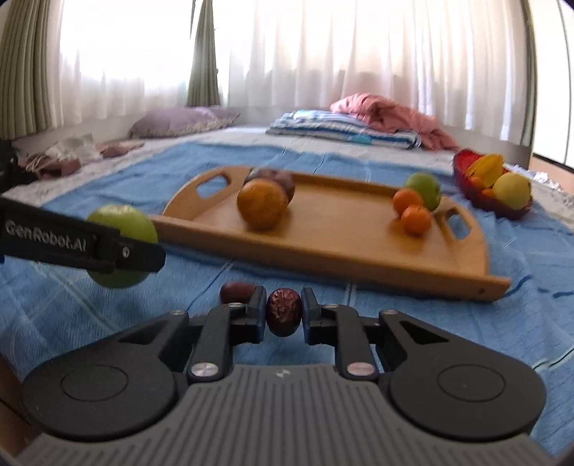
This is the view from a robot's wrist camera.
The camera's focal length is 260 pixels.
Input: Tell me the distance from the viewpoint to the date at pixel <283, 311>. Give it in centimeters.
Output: It's roughly 12.1 centimeters from the lens.
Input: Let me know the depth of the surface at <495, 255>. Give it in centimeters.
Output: Close to 24.8 centimeters.
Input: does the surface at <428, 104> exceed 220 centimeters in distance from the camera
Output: no
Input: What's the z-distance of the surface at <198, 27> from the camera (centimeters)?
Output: 136.4 centimeters.
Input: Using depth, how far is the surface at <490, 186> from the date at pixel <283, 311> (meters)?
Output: Around 0.544 meters, point to point.
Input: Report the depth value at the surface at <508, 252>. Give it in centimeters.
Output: The camera is 25.2 centimeters from the surface at <508, 252>.
